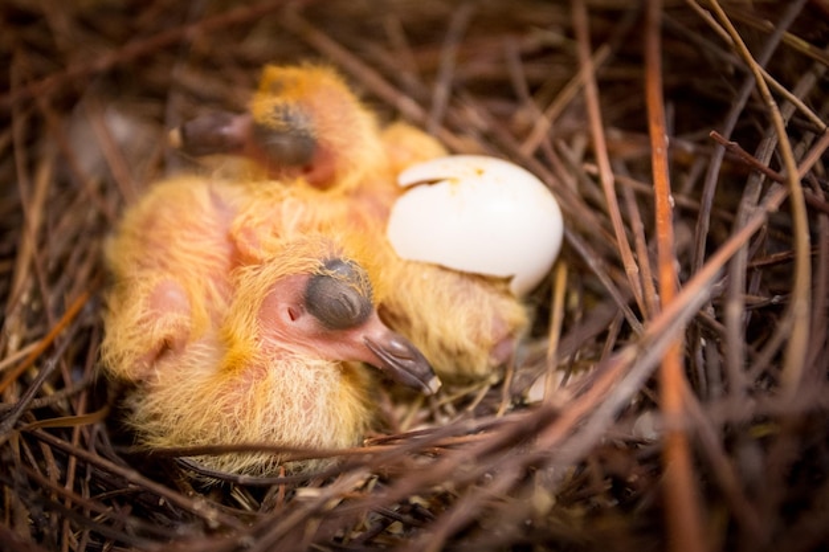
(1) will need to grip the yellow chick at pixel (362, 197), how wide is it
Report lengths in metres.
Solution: ~0.040m
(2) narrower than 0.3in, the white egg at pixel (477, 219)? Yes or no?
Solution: no
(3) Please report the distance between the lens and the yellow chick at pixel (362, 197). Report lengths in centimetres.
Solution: ~19.9cm
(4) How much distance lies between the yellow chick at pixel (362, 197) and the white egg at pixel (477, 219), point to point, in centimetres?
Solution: ~2.8cm
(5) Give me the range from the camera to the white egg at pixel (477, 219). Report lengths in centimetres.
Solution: ~18.2cm
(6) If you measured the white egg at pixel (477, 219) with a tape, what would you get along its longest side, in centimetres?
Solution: ~2.9cm
